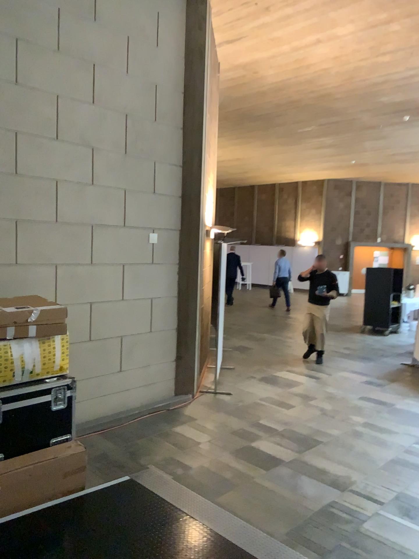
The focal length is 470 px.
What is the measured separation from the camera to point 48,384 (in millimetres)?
3537

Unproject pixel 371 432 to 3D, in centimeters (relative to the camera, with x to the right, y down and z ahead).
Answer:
(165, 159, 481)

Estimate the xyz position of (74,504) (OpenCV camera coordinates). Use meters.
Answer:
(-1.01, 1.67, 3.45)

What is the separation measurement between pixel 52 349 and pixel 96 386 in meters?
1.40

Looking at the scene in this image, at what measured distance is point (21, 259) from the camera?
4250mm

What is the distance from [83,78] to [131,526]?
3859 mm

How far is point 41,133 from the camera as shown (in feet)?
14.1

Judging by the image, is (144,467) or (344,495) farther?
(144,467)

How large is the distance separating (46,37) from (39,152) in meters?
1.04

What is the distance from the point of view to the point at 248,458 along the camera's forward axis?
4145 millimetres

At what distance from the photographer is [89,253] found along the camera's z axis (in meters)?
4.74

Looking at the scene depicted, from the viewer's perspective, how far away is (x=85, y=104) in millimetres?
4527

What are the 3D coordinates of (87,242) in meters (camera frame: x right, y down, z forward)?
(-1.24, -0.36, 4.72)

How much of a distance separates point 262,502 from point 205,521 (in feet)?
1.64

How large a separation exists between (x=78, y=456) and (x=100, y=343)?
1.51 meters

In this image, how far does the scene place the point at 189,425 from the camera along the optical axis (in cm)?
482

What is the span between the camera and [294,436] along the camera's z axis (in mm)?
4629

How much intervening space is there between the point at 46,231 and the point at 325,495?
10.9ft

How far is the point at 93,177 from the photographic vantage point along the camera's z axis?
15.4ft
